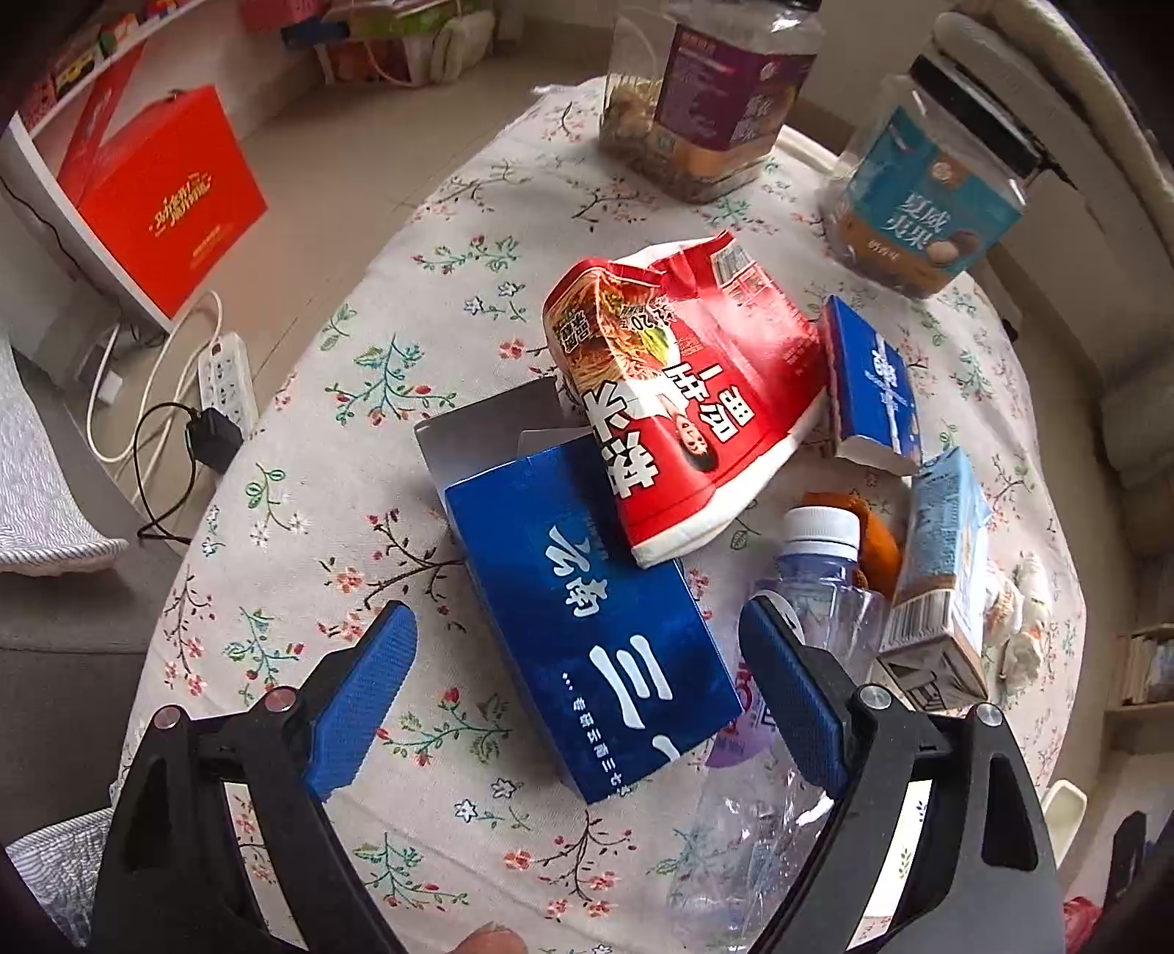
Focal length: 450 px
Operator: If you ran np.fliplr on the photo, which side would the jar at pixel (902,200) appear on, left or right? Format: JSON
Robot: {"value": "left"}
Operator: To blur out the jar for privacy, which half of the image can stay sharp, left or right? Format: JSON
Robot: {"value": "left"}
